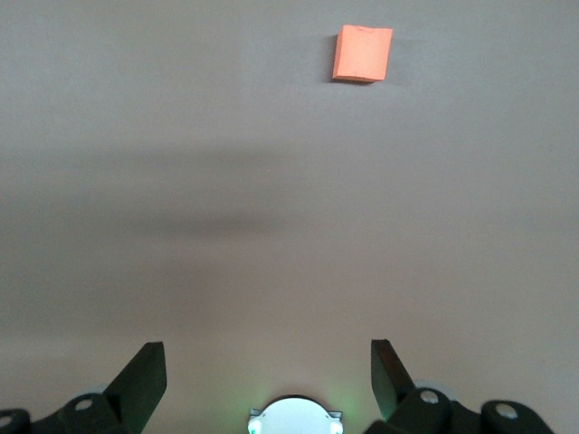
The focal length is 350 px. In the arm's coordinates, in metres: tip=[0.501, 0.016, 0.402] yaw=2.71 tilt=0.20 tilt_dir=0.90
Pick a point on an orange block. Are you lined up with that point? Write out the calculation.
Orange block: pixel (363, 49)
Spot straight below the gripper: (294, 177)
Offset right in the image ≈ 0.092 m
Offset up in the image ≈ 0.177 m
Image right, in the arm's axes = (cos(yaw), sin(yaw)) = (cos(2.71), sin(2.71)) = (-0.908, 0.418)
Image up, in the arm's axes = (-sin(yaw), cos(yaw)) = (-0.418, -0.908)
Move = offset right × image right + offset up × image up = 0.092 × (-0.908, 0.418) + 0.177 × (-0.418, -0.908) = (-0.158, -0.122) m
New position = tip + move = (0.501, 0.016) + (-0.158, -0.122) = (0.343, -0.106) m
Distance to move = √((-0.158)² + (-0.122)²) = 0.200 m
Lined up (within 0.02 m)? 0.200 ≥ 0.02, so no
